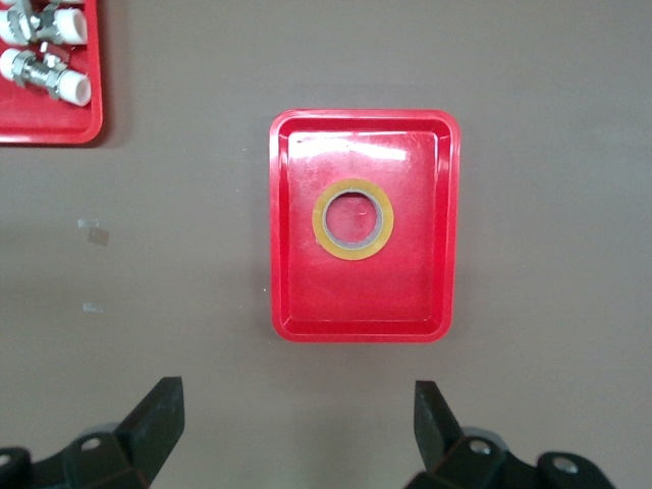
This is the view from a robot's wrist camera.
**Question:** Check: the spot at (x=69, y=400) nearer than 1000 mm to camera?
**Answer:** yes

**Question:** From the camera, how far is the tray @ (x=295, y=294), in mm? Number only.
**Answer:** 596

